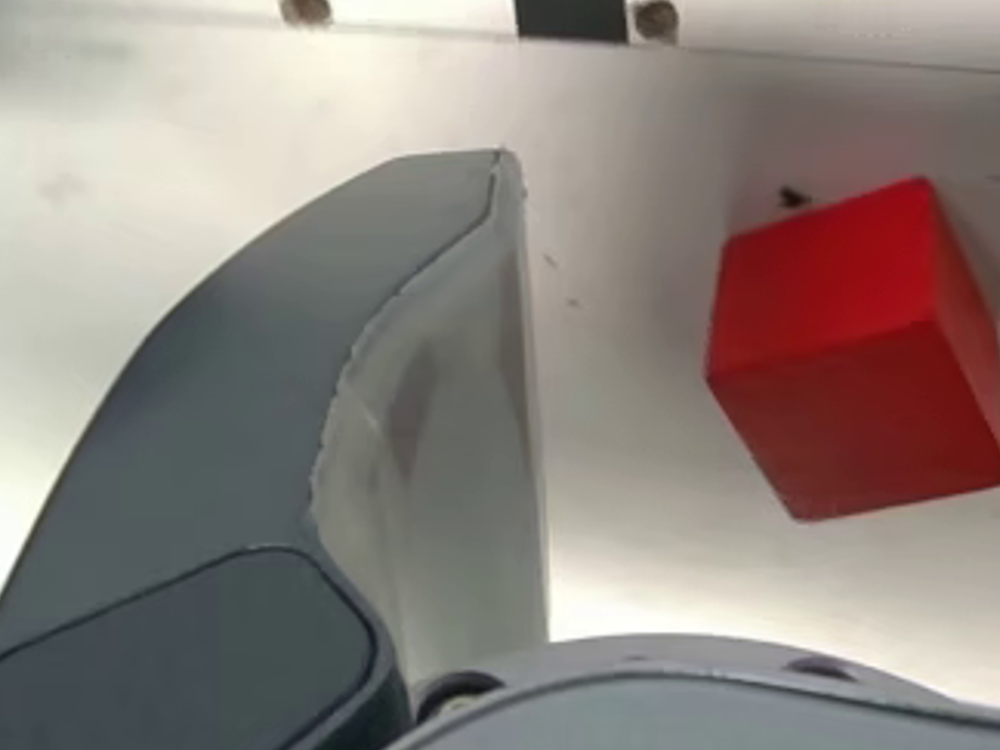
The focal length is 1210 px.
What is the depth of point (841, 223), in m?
0.217
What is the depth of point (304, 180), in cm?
24.9
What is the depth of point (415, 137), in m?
0.236
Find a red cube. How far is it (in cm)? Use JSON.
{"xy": [856, 362], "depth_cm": 19.7}
